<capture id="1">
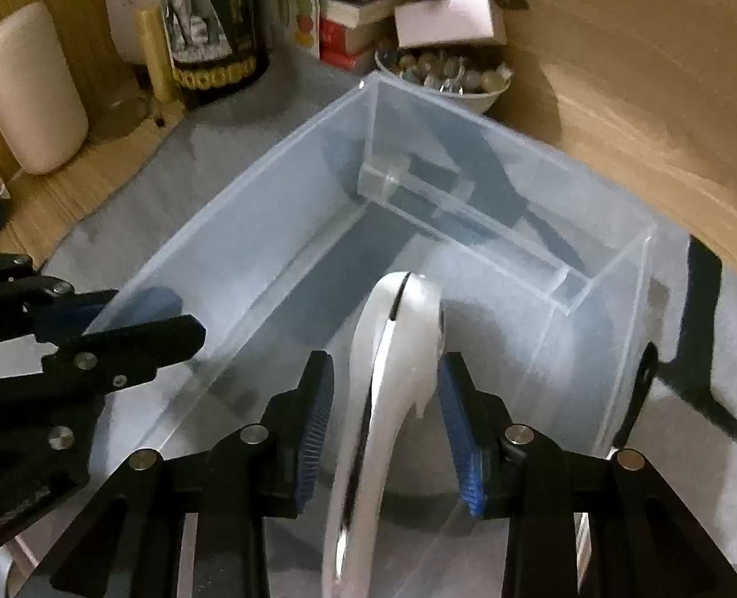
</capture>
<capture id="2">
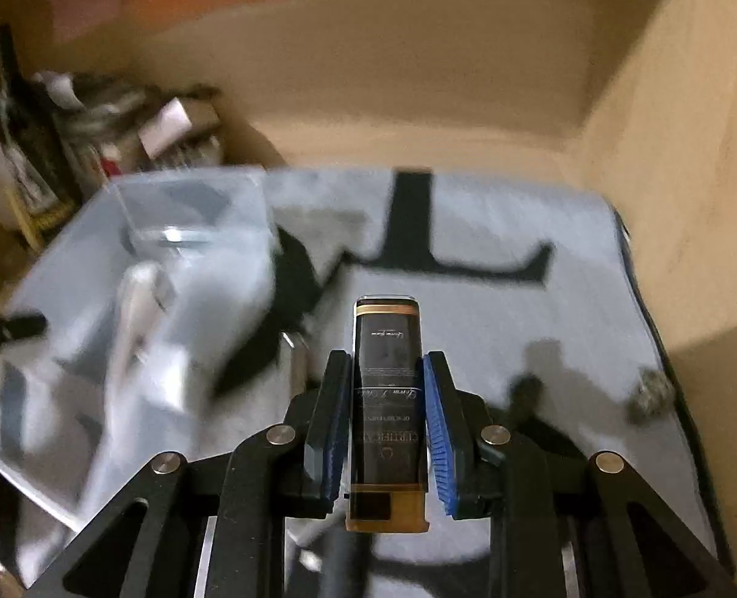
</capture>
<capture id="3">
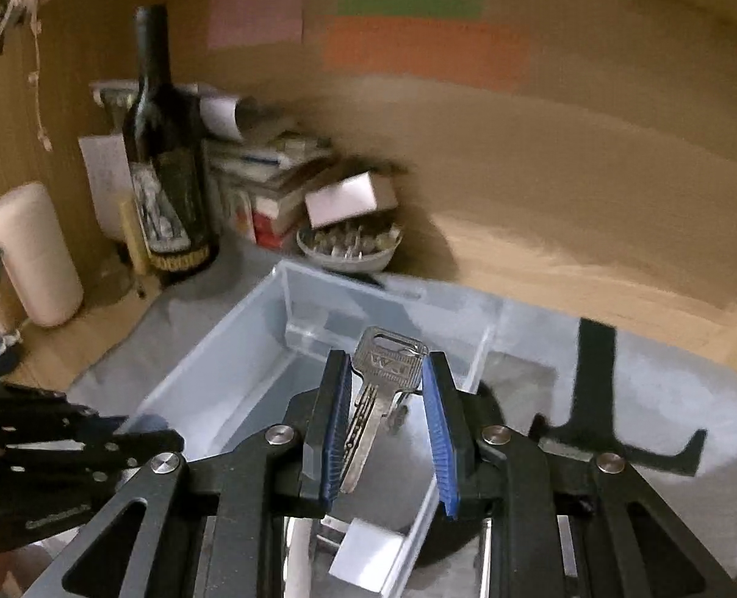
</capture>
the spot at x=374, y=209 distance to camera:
0.338 m.
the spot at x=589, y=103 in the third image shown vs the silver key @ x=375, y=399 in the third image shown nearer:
The silver key @ x=375, y=399 in the third image shown.
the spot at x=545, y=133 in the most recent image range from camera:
0.298 m.
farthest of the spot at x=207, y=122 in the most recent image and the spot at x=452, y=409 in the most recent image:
The spot at x=207, y=122 in the most recent image.
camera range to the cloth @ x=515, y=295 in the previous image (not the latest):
0.260 m.
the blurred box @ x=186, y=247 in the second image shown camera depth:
0.315 m.
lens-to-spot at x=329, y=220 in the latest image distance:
0.359 m.
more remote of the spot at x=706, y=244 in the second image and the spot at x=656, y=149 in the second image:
The spot at x=656, y=149 in the second image.
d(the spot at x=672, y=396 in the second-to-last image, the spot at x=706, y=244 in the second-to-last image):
0.096 m.
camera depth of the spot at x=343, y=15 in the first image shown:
0.209 m.
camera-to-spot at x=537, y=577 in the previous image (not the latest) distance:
0.042 m.
